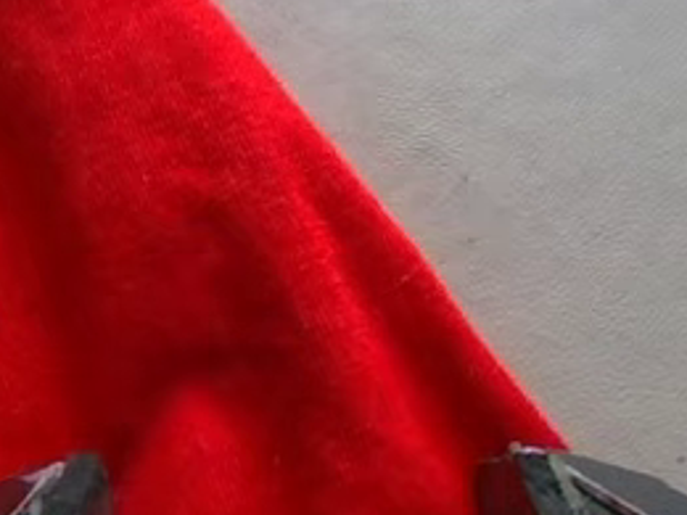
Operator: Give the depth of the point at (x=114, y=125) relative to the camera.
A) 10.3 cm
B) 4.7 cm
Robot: A
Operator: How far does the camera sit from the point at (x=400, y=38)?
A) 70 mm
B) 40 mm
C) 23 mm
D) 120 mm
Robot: D
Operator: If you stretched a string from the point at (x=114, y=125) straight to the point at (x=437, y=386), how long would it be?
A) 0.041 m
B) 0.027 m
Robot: A
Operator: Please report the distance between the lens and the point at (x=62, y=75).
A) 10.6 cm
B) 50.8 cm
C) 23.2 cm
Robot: A
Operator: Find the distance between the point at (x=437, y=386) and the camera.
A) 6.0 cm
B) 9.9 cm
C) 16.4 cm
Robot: B
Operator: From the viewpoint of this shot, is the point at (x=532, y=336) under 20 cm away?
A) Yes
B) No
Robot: A
